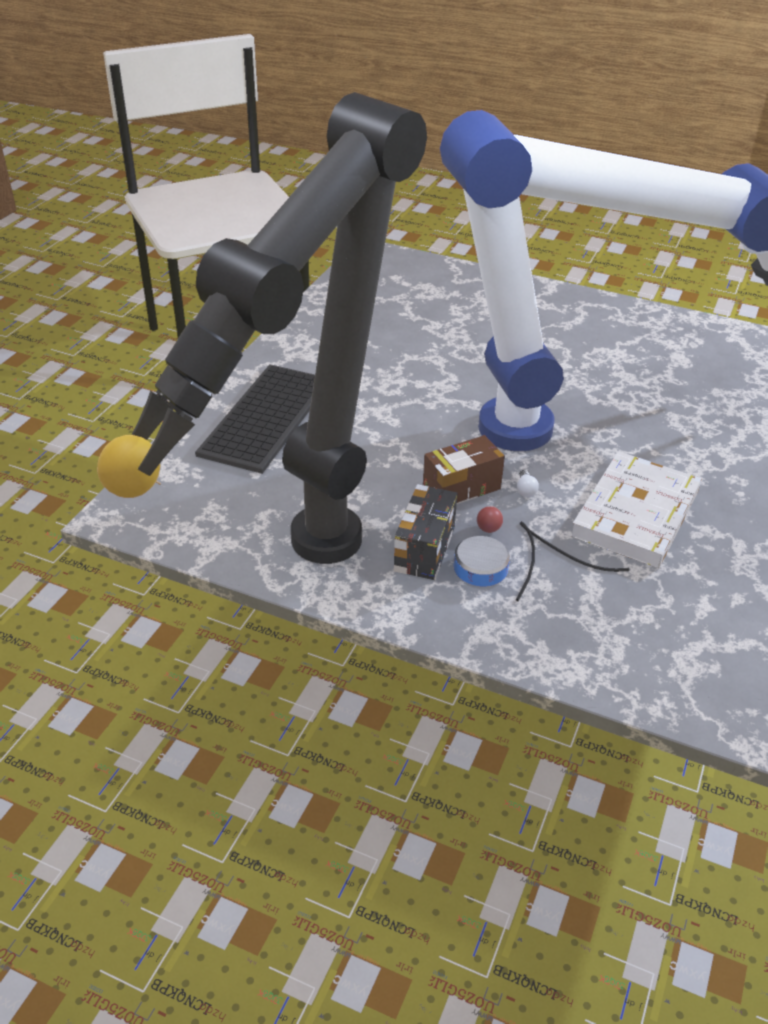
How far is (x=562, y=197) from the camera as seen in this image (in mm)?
1543

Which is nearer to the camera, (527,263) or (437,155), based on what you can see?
(527,263)

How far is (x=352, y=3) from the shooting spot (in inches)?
156.32

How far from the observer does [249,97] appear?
2.956 m

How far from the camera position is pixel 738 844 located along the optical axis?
1933 mm

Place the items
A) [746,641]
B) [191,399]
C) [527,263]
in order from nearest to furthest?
[191,399] < [746,641] < [527,263]

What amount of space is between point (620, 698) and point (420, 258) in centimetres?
129.9

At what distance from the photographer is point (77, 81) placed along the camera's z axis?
4.598 metres

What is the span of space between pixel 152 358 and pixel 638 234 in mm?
1911

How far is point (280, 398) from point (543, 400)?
48.9cm

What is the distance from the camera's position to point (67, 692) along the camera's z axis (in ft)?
7.142

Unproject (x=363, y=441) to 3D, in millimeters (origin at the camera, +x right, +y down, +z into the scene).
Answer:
(-37, -127, 1832)

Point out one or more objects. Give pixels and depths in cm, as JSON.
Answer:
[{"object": "box", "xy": [425, 532], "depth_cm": 153.7}]

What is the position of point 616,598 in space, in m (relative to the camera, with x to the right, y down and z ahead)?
(0.353, 0.131, 1.547)

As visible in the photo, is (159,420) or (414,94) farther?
(414,94)

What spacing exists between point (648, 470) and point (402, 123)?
0.768 metres

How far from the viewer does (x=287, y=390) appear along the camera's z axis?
6.294 ft

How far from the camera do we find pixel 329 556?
1.577 m
